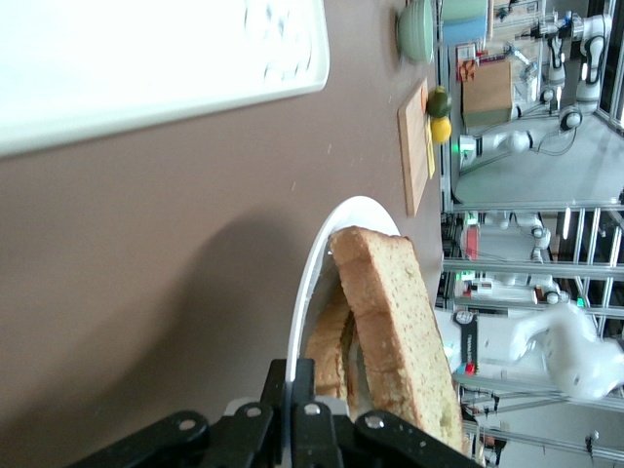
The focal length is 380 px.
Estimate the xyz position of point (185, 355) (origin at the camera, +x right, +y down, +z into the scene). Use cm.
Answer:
(-7.4, 6.7, 21.6)

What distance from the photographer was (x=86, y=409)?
162 millimetres

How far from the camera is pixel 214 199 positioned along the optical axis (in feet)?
0.788

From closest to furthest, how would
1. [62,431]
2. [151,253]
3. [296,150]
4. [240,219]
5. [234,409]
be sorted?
1. [234,409]
2. [62,431]
3. [151,253]
4. [240,219]
5. [296,150]

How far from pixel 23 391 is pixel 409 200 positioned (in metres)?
0.775

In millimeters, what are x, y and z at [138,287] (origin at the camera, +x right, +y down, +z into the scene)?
(-88, 24, 187)

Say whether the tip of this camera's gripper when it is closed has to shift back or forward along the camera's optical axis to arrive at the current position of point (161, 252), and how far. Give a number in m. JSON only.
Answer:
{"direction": "forward", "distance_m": 0.036}

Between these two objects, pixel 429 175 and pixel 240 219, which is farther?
pixel 429 175

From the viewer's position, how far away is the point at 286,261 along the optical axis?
326mm

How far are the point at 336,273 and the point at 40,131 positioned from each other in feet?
0.486

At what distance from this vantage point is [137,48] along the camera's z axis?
7.22 inches

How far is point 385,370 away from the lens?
0.177 metres

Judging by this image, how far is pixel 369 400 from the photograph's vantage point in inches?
7.35

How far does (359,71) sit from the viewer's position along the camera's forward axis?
51.8cm

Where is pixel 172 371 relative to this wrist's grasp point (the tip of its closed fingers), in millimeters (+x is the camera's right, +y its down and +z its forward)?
(-69, 12, 43)

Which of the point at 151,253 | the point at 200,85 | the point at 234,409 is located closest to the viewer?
the point at 234,409

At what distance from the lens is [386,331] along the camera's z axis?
180mm

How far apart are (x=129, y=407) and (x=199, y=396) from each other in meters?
0.050

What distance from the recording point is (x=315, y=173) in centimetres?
38.5

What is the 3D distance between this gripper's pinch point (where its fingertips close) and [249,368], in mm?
118

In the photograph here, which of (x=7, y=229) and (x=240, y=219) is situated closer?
(x=7, y=229)

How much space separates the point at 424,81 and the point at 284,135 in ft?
2.603

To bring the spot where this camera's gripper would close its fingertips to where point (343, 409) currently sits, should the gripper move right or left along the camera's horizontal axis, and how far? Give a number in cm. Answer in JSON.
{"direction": "right", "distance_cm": 2.0}

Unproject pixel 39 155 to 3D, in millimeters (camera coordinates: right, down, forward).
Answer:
(-106, -32, 144)

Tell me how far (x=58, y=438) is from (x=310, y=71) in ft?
1.086

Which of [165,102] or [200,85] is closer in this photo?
[165,102]

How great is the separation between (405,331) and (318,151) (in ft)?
0.804
